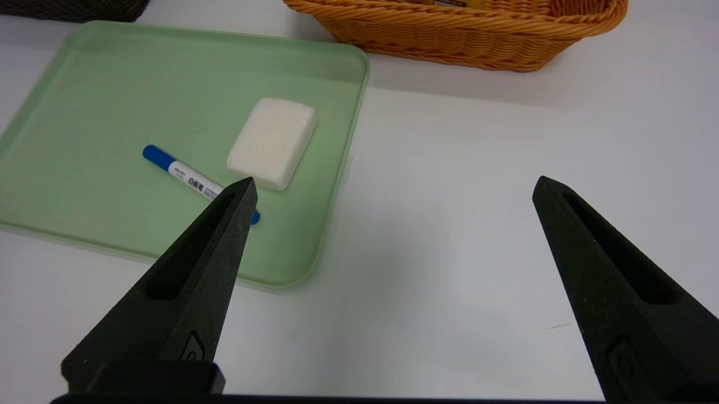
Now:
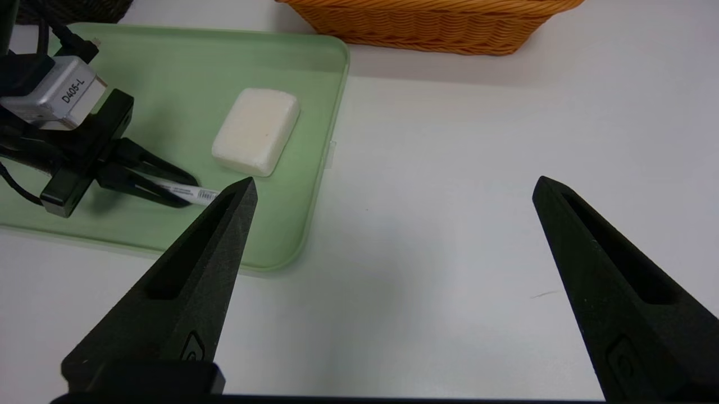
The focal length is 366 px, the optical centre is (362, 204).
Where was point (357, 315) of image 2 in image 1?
[369, 339]
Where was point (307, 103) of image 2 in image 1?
[324, 114]
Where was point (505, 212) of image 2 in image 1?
[524, 238]
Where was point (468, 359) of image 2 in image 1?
[481, 391]
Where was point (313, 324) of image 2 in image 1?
[324, 345]
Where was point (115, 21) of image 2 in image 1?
[133, 20]
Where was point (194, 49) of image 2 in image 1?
[211, 52]
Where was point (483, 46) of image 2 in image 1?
[508, 63]
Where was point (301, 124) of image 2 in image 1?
[318, 136]
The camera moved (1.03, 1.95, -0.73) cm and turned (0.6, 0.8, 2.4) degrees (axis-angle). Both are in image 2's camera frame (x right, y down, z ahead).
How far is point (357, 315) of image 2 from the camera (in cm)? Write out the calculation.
In image 1: (369, 339)
Lens distortion: small
With the camera's turn undone = (369, 339) rotated by (-0.6, -0.8, -2.4) degrees = (370, 343)
Parallax in y = 343 - 315 = 28 px
Pixels from centre = 343 - 204 = 139 px
Depth = (focal length * move down - pixels from centre * move ahead) / parallax = (366 * 1.95 - 139 * (-0.73)) / 28 = (713.7 - (-101.47)) / 28 = 815.17 / 28 = 29.1 cm
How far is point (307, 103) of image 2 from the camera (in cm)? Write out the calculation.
In image 1: (324, 114)
Lens distortion: small
With the camera's turn undone = (324, 114) rotated by (-0.6, -0.8, -2.4) degrees = (315, 120)
Parallax in y = 120 - 103 = 17 px
Pixels from centre = 120 - 204 = -84 px
Depth = (focal length * move down - pixels from centre * move ahead) / parallax = (366 * 1.95 - (-84) * (-0.73)) / 17 = (713.7 - 61.32) / 17 = 652.38 / 17 = 38.4 cm
